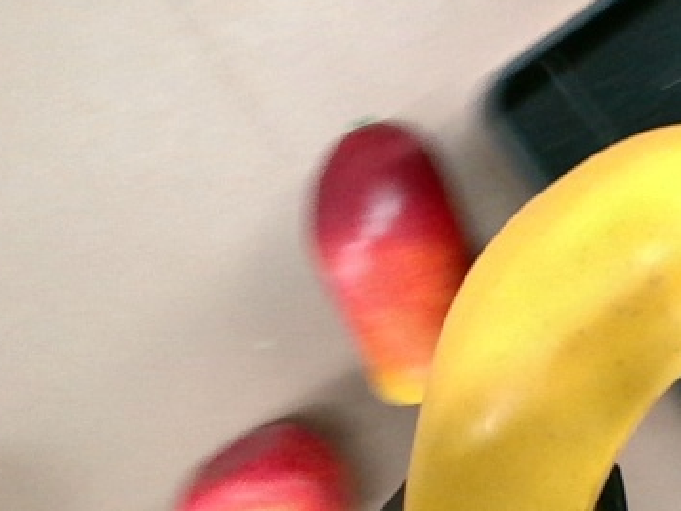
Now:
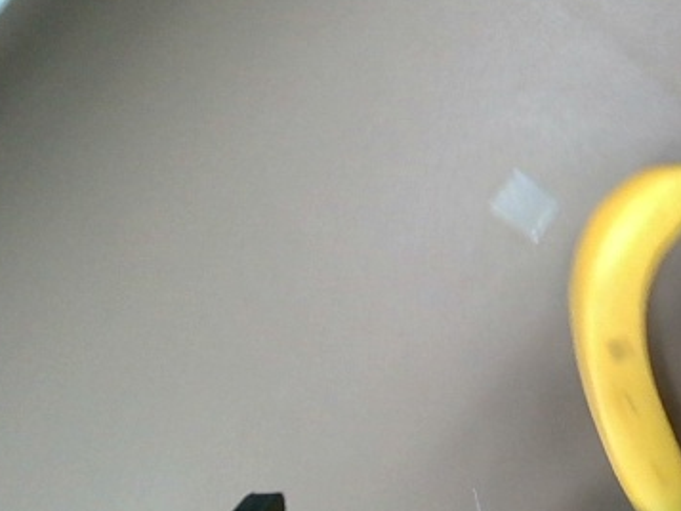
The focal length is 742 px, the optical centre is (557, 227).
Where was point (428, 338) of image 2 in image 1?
out of view
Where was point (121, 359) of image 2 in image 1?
out of view
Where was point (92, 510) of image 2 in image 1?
out of view
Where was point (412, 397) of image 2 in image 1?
out of view
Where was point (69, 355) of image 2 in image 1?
out of view
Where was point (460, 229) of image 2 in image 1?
out of view
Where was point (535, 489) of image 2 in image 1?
out of view
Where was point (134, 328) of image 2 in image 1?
out of view
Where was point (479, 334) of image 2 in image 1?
out of view
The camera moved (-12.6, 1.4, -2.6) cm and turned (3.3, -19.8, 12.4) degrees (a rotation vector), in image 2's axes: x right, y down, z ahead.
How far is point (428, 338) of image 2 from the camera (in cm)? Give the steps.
In image 1: out of view, so can't triangulate
Depth ≈ 39.6 cm
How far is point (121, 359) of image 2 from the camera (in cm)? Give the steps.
In image 1: out of view, so can't triangulate
Depth ≈ 41.1 cm
